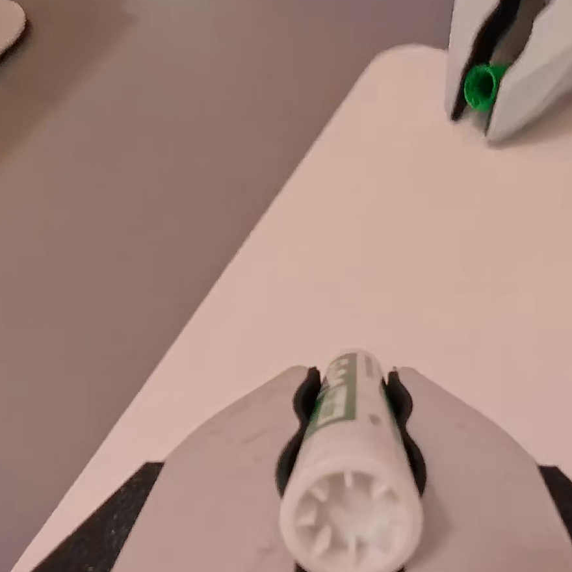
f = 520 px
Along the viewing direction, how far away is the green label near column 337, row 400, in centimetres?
Close to 8.9 centimetres.

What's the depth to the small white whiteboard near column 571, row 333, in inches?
7.5 inches, roughly.

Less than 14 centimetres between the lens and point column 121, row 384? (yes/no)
No.

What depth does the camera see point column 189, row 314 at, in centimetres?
Roughly 23.3 centimetres from the viewpoint.

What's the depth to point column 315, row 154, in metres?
Close to 0.274 metres.

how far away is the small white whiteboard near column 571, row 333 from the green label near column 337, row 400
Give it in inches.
It's about 5.6 inches.

